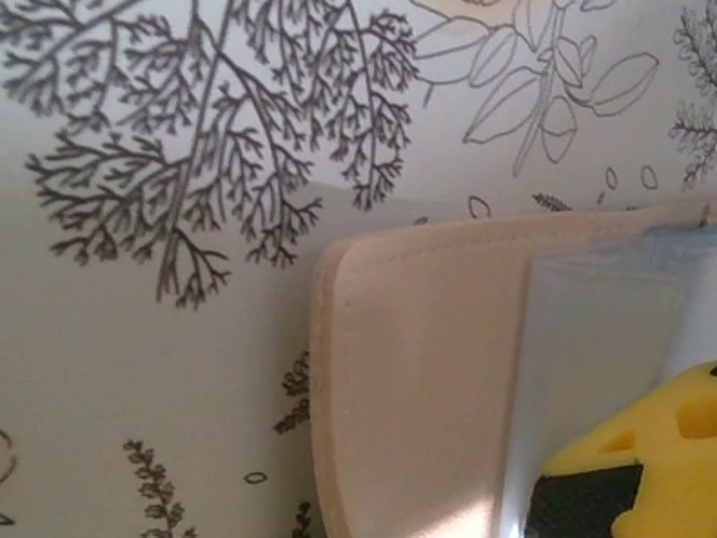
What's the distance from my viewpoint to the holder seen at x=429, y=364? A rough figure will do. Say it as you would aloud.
ten centimetres
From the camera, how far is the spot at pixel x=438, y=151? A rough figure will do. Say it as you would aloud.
ten centimetres
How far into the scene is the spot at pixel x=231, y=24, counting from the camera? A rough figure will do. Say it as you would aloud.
seven centimetres
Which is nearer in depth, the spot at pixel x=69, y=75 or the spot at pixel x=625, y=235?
the spot at pixel x=69, y=75
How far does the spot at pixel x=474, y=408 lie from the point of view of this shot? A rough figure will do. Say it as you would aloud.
eleven centimetres
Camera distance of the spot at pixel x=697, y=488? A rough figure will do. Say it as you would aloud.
ten centimetres
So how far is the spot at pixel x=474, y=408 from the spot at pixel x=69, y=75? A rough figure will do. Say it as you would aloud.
seven centimetres
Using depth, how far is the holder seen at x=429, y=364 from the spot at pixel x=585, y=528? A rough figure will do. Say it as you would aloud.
four centimetres
